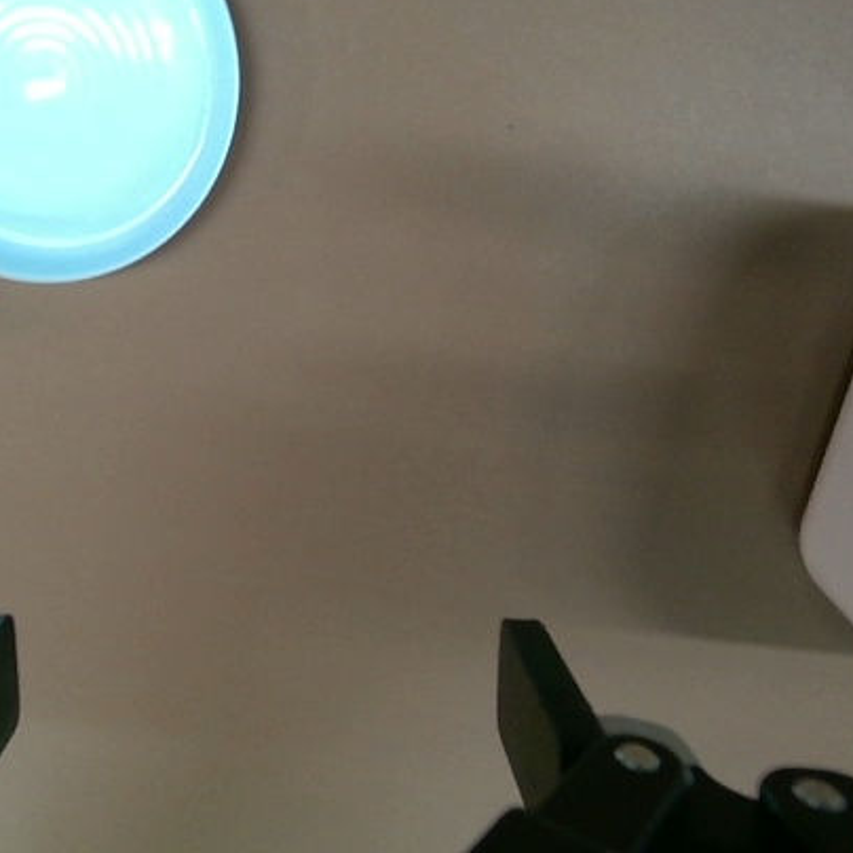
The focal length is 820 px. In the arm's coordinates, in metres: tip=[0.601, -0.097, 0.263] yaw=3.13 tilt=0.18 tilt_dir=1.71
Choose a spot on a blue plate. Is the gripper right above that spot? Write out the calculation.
Blue plate: at (32, 60)
Going straight down, the gripper lands at: (274, 340)
Gap right in the image ≈ -0.108 m
Gap up in the image ≈ 0.138 m
Image right, in the arm's axes = (cos(yaw), sin(yaw)) = (cos(3.13), sin(3.13)) = (-1.000, 0.012)
Image up, in the arm's axes = (-sin(yaw), cos(yaw)) = (-0.012, -1.000)
Move = gap right × image right + gap up × image up = -0.108 × (-1.000, 0.012) + 0.138 × (-0.012, -1.000) = (0.106, -0.139) m
New position = tip + move = (0.601, -0.097) + (0.106, -0.139) = (0.707, -0.236) m
Length of the move = √(0.106² + (-0.139)²) = 0.175 m
Lined up (within 0.02 m)? 0.175 ≥ 0.02, so no
